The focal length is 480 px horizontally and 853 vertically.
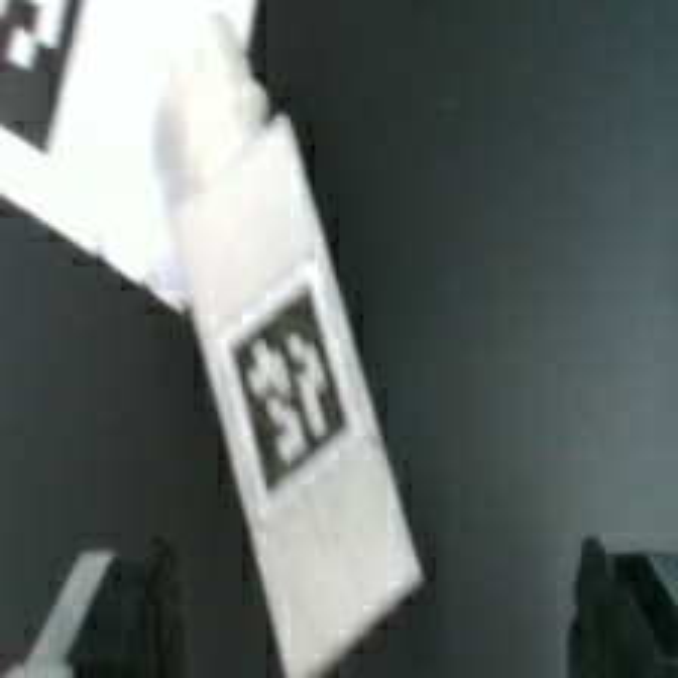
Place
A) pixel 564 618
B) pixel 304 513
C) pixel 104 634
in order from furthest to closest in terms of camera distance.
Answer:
pixel 564 618 → pixel 304 513 → pixel 104 634

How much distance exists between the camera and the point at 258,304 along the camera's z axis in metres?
0.11

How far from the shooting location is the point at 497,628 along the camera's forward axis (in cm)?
12.7

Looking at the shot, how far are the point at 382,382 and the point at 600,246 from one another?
0.07m

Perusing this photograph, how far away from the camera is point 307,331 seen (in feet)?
0.35

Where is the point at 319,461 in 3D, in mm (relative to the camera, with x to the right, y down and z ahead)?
(-5, 16, 103)

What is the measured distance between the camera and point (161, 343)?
13.7 centimetres

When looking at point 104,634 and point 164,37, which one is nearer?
point 104,634

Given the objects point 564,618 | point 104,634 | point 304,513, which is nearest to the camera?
point 104,634

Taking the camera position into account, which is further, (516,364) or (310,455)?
(516,364)

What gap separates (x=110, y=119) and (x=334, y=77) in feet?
0.22

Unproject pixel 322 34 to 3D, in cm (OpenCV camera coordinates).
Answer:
(-0.6, -5.1, 14.4)

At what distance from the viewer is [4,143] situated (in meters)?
0.14

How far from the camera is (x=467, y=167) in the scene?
139 millimetres

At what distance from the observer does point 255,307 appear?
4.22 inches

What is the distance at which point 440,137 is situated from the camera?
0.14 meters

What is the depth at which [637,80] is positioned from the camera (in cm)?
14.1

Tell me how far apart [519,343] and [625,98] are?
52 mm

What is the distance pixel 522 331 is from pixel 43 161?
14.3cm

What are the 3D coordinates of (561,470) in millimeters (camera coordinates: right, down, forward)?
(59, 21, 131)

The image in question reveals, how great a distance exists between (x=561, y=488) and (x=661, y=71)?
0.250ft

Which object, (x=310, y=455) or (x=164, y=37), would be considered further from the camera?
(x=164, y=37)
